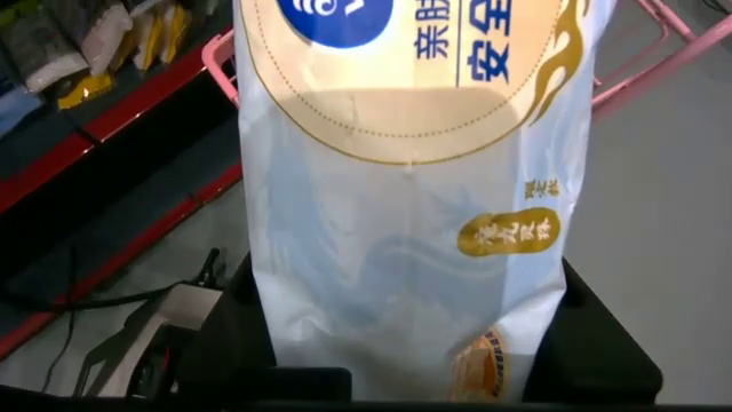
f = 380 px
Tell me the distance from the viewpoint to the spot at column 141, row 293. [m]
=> It's about 1.131 meters away.
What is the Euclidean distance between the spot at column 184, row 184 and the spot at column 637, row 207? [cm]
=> Best guess: 136.2 centimeters.
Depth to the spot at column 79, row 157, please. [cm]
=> Depth: 70.6 centimeters.
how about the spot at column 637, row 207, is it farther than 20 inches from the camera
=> yes
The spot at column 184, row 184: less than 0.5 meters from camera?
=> no
